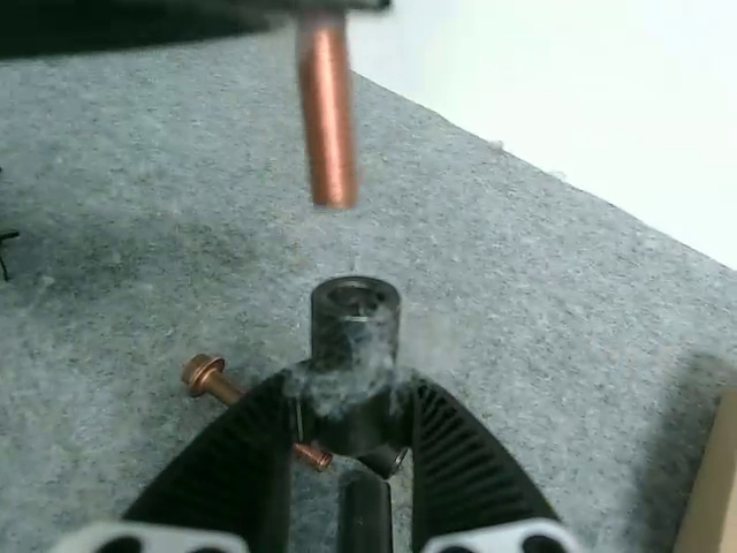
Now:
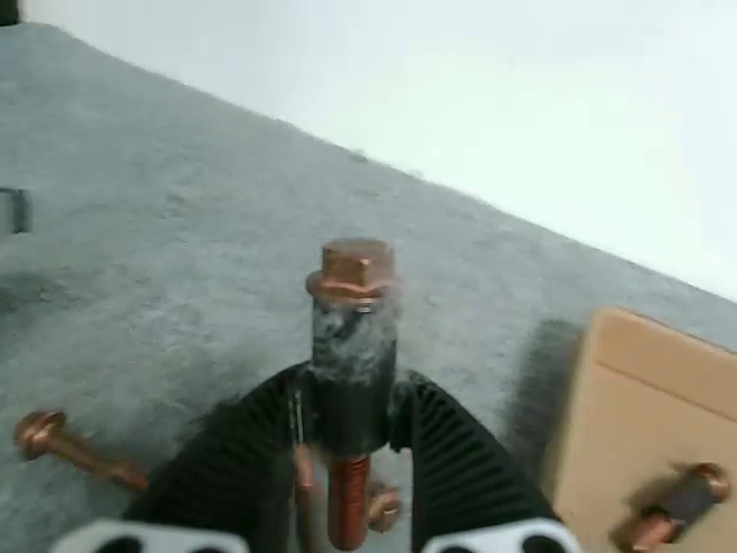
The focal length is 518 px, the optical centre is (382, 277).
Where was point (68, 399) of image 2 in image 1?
[226, 346]
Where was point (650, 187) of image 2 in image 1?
out of view
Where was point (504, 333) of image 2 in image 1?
[648, 357]
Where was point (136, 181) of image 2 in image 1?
[287, 151]
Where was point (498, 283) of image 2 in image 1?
[641, 303]
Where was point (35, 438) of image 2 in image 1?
[200, 380]
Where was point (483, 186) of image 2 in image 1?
[630, 196]
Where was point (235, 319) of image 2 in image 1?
hidden
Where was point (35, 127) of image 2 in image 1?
[200, 90]
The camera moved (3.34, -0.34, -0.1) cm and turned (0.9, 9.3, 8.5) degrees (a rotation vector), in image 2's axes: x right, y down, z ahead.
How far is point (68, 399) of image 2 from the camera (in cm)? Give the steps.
Same point in image 1: (226, 346)
Lens distortion: small
Corrected for the turn = (226, 346) rotated by (-0.9, -9.3, -8.5) degrees = (142, 389)
Shift in x = 142 - 68 = 74 px
Pixels from centre = 142 - 382 = -240 px
Depth = (focal length × move right - pixels from centre × move ahead) / shift = (518 × 3.34 - (-240) × (-0.1)) / 74 = (1730.12 - 24) / 74 = 1706.12 / 74 = 23.1 cm
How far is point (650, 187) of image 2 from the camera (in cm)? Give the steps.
Same point in image 1: out of view, so can't triangulate
Depth ≈ 40.9 cm
